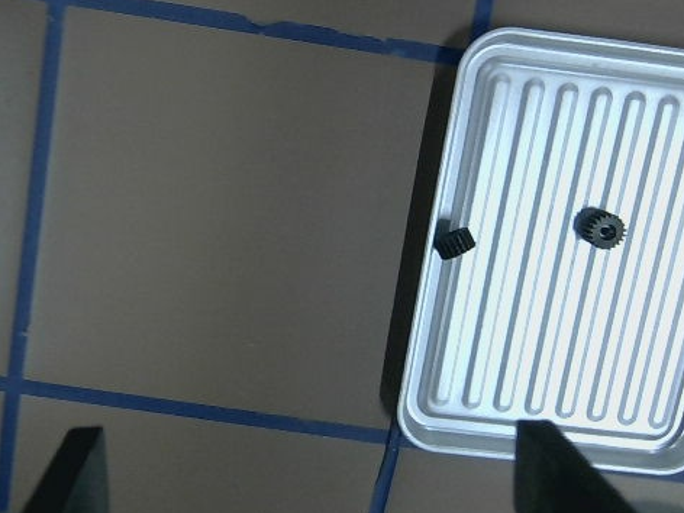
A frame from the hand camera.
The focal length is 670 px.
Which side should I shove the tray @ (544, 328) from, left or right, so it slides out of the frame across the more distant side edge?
Right.
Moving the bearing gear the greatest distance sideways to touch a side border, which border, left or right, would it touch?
Left.
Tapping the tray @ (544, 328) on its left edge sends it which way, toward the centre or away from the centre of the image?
Away from the centre.
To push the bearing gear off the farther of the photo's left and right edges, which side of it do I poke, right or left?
Right.
